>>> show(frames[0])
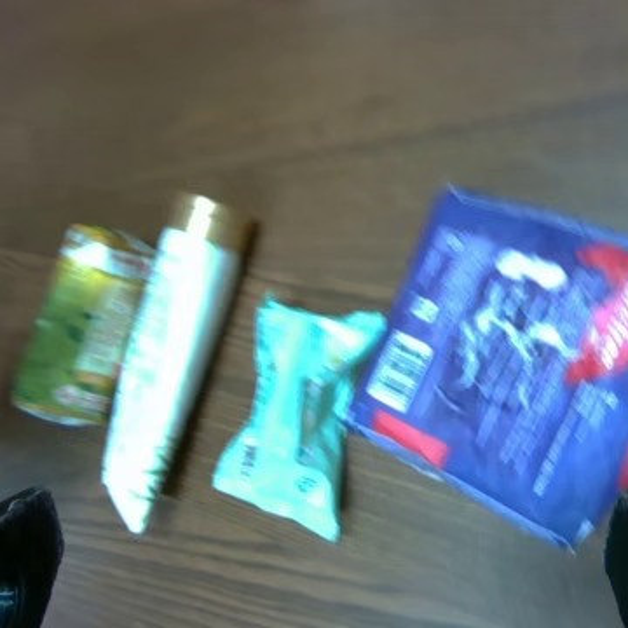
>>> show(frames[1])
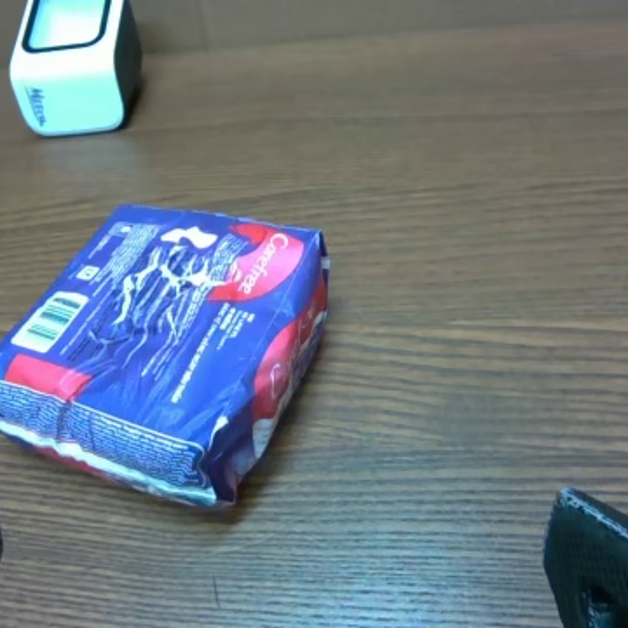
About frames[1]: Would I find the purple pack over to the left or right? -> left
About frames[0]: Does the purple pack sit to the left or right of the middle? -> right
